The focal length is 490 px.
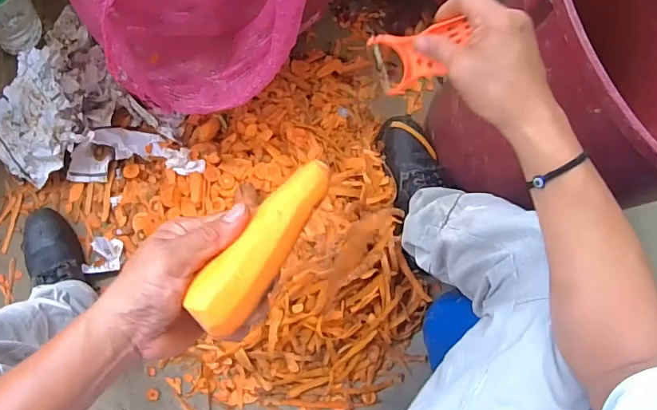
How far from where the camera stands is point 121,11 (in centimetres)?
62.1

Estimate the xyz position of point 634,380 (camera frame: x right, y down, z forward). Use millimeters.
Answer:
(219, 131, 284)

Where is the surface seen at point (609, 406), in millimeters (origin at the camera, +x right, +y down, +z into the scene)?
(209, 155, 299)

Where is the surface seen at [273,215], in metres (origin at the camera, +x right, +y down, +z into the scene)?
(-0.036, 0.007, 0.323)

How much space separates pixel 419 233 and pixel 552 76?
32.1cm

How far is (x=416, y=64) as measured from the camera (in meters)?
0.429

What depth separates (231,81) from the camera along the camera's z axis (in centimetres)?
72.7

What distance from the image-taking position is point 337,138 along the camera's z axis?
2.914ft

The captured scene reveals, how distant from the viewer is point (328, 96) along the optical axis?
0.940 metres

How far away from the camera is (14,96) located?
0.759m

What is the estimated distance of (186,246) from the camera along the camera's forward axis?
0.996 ft

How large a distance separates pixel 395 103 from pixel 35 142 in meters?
0.694

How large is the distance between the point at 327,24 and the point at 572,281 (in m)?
0.792

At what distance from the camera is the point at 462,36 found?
15.34 inches

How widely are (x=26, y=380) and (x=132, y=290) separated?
10.3cm

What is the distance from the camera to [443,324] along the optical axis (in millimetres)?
780

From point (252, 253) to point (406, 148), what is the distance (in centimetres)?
60.2
